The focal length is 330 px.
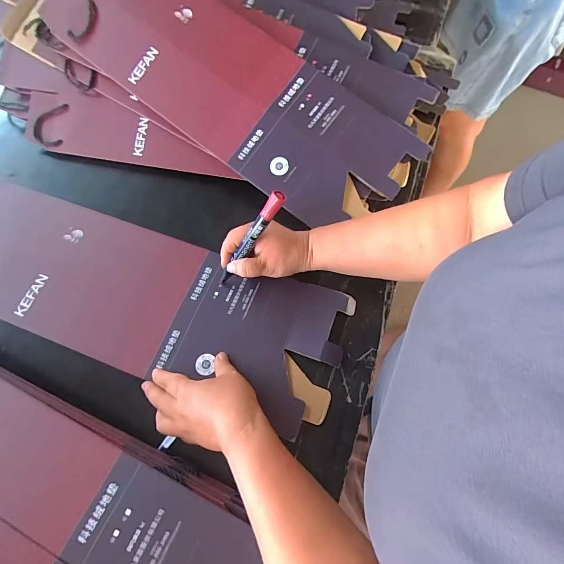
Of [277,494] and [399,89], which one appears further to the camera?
[399,89]

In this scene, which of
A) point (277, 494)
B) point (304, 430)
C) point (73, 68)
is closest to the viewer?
point (277, 494)

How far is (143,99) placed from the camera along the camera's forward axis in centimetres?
52.6

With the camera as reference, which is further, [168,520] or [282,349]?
[282,349]

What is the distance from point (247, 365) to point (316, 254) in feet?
0.547

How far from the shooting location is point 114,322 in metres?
0.458

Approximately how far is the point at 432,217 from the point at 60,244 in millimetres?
512

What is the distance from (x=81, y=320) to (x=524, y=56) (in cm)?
113.4

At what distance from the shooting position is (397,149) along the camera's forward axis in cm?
48.4

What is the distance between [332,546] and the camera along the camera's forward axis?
25.7 centimetres

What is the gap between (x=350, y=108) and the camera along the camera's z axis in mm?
491

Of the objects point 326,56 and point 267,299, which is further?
point 326,56

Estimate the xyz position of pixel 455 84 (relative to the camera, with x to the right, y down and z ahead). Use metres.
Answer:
(0.315, -0.359, 0.608)

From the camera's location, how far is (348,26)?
530mm

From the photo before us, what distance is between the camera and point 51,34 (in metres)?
0.548

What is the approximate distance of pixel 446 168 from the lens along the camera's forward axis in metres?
1.200

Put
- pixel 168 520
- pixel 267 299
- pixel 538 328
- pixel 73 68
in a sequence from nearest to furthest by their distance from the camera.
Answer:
pixel 538 328
pixel 168 520
pixel 267 299
pixel 73 68

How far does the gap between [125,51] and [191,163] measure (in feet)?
0.674

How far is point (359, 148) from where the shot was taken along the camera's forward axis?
0.493m

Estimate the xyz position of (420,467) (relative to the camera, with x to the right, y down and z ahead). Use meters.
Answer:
(0.078, 0.105, 0.189)

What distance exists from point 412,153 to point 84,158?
0.527 m

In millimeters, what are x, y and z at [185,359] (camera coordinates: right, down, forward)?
(-124, 99, 427)

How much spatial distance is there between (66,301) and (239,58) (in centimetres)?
43.9
